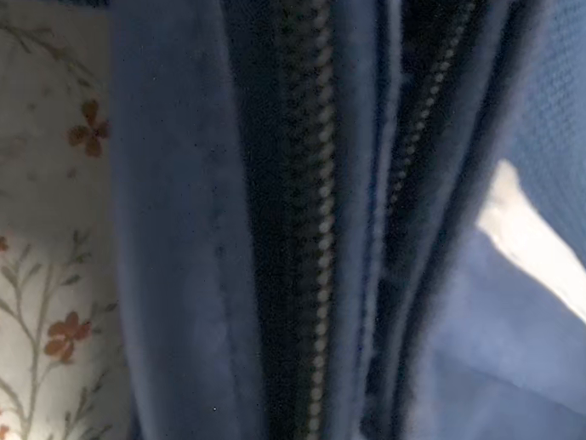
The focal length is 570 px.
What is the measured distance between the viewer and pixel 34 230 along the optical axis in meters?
0.125

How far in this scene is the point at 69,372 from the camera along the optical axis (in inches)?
5.72

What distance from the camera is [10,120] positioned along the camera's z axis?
0.373 ft

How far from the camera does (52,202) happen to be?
0.127 metres

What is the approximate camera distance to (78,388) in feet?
0.490

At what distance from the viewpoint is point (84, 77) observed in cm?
12.5

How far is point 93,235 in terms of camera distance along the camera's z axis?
0.457 feet

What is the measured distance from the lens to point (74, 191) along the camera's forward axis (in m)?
0.132
